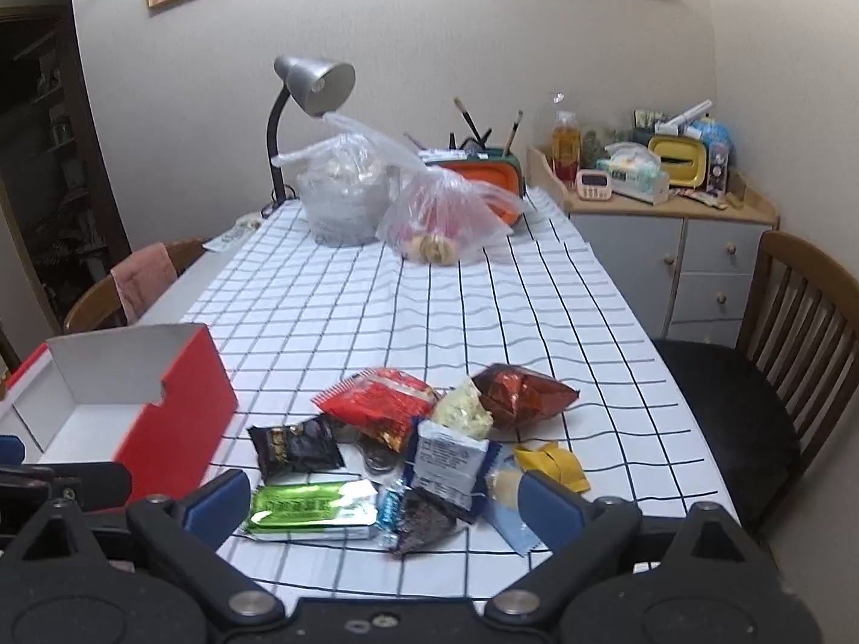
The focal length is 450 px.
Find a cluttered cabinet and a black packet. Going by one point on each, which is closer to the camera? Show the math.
Cluttered cabinet: at (666, 225), depth ≈ 79.9 cm
Black packet: at (296, 451), depth ≈ 38.4 cm
Depths: 38.4 < 79.9
Closer: black packet
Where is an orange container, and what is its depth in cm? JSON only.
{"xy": [483, 173], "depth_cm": 70.3}
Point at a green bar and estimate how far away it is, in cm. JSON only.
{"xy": [311, 508], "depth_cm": 33.7}
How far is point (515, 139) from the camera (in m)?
1.005
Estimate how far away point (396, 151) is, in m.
0.638
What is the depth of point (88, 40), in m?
0.851
